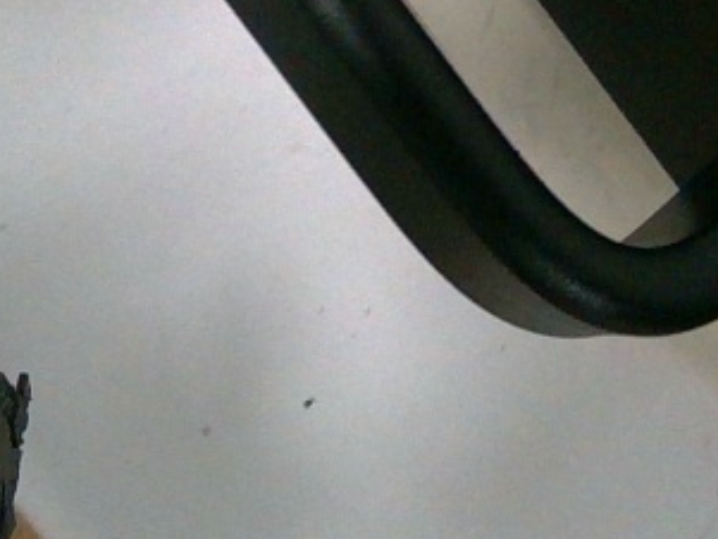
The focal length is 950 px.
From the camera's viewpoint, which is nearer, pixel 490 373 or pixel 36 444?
pixel 36 444

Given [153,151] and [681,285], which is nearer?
[681,285]

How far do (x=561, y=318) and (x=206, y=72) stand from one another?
17.7 centimetres

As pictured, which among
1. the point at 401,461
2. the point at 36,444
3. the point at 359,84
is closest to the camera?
the point at 359,84

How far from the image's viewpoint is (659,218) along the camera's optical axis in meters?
0.10

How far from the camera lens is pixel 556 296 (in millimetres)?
79

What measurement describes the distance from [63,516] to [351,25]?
17.7cm

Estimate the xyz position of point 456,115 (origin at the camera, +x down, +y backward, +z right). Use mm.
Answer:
(-12, -75, 8)

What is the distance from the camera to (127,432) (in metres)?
0.23

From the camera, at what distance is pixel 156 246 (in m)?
0.23

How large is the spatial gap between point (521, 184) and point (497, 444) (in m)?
0.19

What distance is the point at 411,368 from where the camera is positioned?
0.824 feet

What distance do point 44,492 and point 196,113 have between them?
97 millimetres

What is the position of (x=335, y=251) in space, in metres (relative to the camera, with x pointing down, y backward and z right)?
(-0.005, -0.247, -0.006)

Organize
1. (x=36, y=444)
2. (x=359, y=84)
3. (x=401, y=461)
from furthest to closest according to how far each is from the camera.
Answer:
(x=401, y=461) > (x=36, y=444) > (x=359, y=84)

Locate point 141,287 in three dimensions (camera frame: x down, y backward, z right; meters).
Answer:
(0.004, -0.229, -0.053)

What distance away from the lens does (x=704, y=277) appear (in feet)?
0.28

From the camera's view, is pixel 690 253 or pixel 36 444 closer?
pixel 690 253

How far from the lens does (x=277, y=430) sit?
0.779 feet

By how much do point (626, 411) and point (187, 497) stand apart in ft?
0.40

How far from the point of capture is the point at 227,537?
23.1 cm

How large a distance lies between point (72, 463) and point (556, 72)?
0.15 metres

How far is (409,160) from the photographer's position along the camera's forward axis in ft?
0.25
